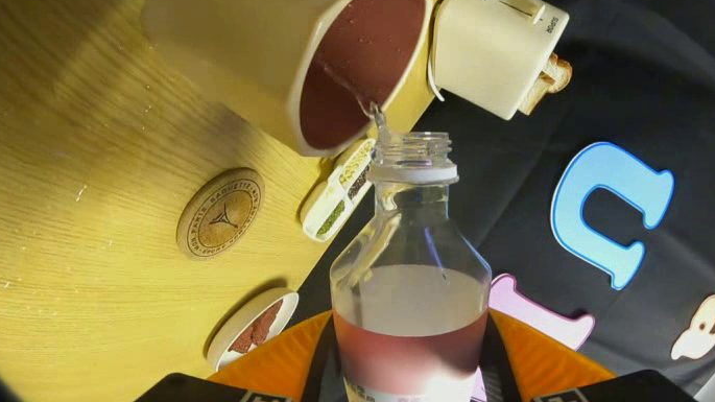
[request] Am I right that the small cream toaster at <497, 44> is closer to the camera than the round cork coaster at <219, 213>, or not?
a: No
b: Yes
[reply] a
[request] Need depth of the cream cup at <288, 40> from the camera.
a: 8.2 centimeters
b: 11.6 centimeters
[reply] a
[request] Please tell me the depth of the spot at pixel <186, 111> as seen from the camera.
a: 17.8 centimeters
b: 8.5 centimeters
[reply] a
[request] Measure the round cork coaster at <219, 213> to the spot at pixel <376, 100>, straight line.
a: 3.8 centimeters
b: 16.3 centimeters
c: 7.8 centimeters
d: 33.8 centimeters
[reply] b
